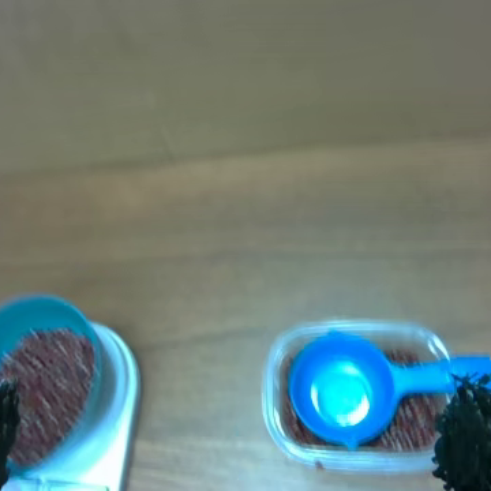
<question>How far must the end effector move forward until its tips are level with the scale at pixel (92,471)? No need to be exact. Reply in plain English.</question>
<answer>The gripper's remaining advance to be level with the scale at pixel (92,471) is 23 cm.</answer>
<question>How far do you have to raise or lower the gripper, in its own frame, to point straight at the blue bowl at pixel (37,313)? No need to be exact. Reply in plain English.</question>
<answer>The TCP, moving up or down in gripper coordinates to center on the blue bowl at pixel (37,313), needs to go 19 cm down.</answer>
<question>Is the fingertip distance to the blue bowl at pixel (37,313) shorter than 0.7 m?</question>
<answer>Yep</answer>
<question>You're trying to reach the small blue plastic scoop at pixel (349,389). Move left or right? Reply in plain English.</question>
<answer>Relative to the gripper, the small blue plastic scoop at pixel (349,389) is on the right.</answer>
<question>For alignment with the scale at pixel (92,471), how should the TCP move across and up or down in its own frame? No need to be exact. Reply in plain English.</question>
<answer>The alignment correction needed for the scale at pixel (92,471) in the gripper's own frame is 14 cm to the left and 31 cm down.</answer>
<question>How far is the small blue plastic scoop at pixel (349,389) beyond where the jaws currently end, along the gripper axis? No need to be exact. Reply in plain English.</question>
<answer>The gripper's remaining advance to be level with the small blue plastic scoop at pixel (349,389) is 24 cm.</answer>
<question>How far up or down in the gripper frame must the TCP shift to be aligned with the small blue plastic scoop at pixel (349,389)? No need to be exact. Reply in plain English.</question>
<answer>The up/down offset of the small blue plastic scoop at pixel (349,389) from the tool axis, in the gripper's own frame, is 21 cm down.</answer>
